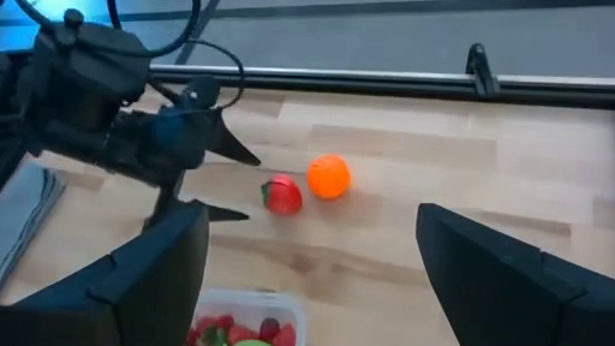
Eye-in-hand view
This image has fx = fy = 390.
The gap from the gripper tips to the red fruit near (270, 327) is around 32.8 cm.
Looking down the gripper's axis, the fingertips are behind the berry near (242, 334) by 20.6 cm.
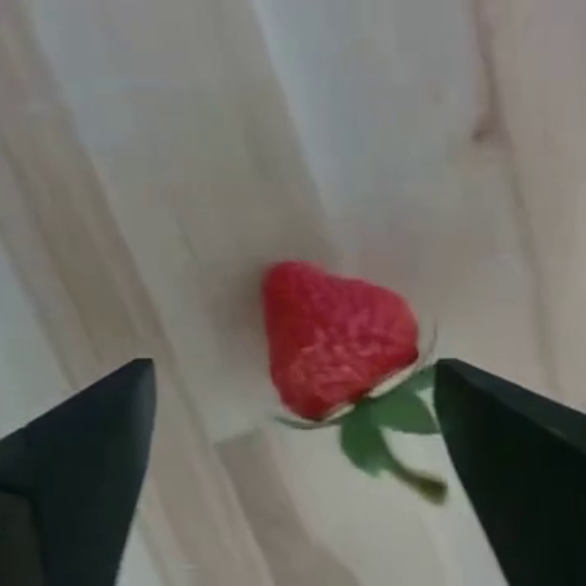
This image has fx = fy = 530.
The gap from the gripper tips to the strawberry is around 1.4 cm.
